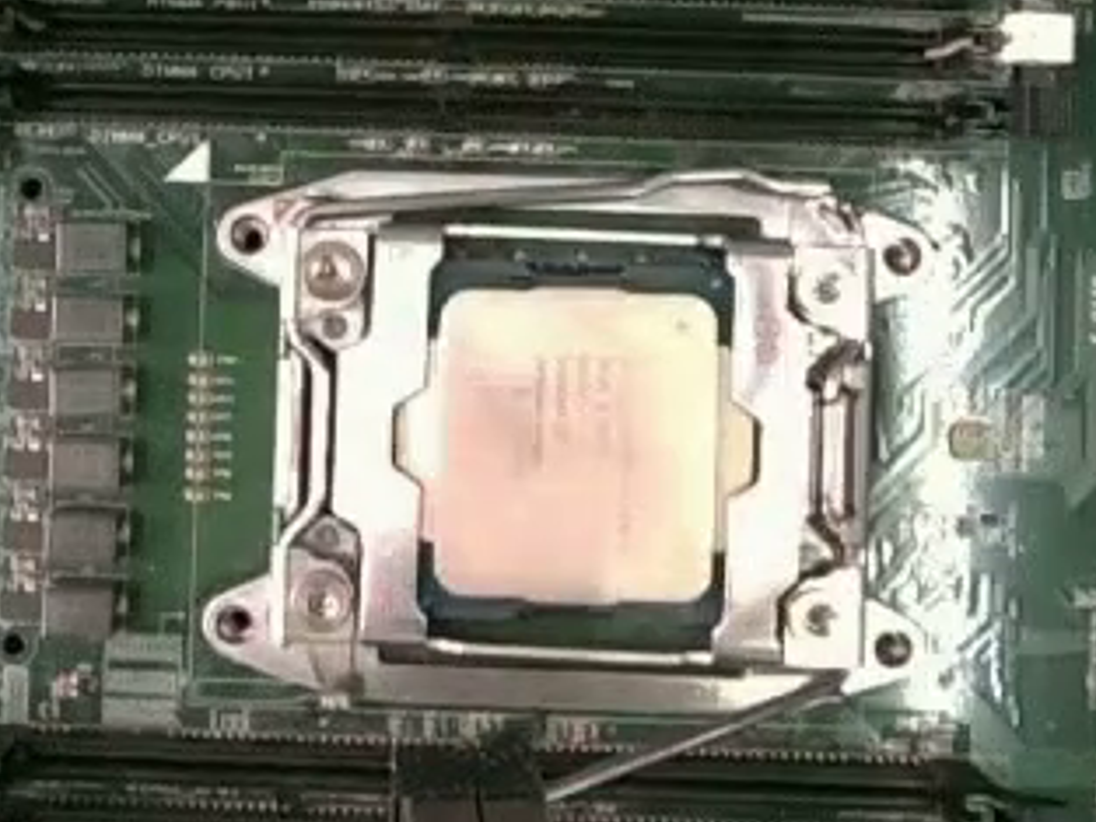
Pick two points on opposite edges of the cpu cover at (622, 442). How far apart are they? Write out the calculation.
Physical span ≈ 8.3 cm
Endpoints: (274, 437), (869, 447)
Apparent span = √((869 - 274)² + (447 - 437)²) = 595 px
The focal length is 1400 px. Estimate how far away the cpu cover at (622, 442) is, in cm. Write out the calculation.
Distance = focal length · physical span / apparent span = 1400 · 8.3 / 595 = 19.5 cm
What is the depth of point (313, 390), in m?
0.197
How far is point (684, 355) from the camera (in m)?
0.192
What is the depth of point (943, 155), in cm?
20.1
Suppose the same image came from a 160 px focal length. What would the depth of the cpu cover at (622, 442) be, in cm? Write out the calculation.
Distance = focal length · physical span / apparent span = 160 · 8.3 / 595 = 2.2 cm
